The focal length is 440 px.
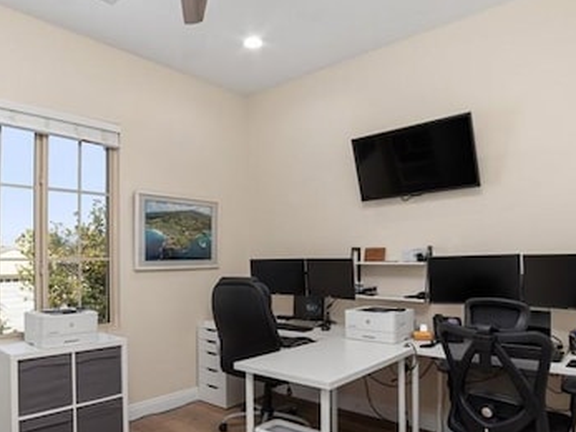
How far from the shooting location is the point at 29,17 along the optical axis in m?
3.09

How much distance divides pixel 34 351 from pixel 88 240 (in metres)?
1.08

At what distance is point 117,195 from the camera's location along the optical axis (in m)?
3.51

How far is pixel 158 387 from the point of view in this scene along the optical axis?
11.7 ft

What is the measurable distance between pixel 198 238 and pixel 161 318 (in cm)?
84

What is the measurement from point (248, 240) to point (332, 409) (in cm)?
261

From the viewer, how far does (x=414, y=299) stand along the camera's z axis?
350 centimetres

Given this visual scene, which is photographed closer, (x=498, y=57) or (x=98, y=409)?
(x=98, y=409)

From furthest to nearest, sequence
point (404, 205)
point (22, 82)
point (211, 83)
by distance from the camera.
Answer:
point (211, 83) > point (404, 205) > point (22, 82)

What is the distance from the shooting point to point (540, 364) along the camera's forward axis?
2172mm

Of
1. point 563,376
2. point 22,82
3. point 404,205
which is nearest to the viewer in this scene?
point 563,376

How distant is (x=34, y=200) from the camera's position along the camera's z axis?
119 inches

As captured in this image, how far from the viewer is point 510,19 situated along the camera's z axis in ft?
11.3

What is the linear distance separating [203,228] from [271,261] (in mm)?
734

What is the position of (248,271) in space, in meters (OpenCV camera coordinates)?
(-0.45, 0.61, 4.69)

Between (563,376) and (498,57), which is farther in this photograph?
(498,57)

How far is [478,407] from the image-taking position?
7.62ft

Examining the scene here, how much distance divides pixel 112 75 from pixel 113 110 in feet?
0.92

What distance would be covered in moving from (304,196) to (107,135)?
189 centimetres

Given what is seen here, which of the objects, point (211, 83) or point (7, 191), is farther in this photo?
point (211, 83)

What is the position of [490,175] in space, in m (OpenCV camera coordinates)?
(1.39, -0.26, 3.43)

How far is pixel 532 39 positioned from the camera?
3.35 meters

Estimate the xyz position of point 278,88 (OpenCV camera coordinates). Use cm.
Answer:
(-14, -124, 464)
